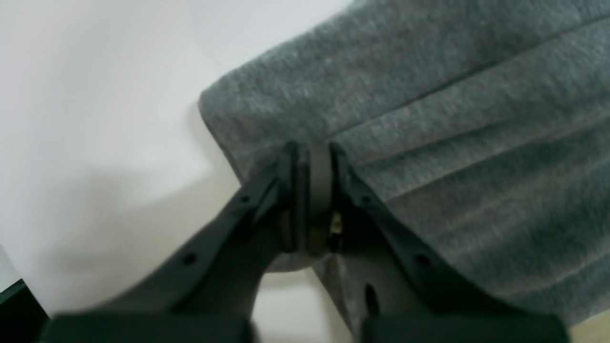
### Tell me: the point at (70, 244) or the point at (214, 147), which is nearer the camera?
point at (214, 147)

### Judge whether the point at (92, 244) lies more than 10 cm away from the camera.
yep

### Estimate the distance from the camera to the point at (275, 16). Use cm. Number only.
12.1

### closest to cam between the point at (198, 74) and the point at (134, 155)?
point at (198, 74)

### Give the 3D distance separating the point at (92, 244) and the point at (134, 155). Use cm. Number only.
11.7

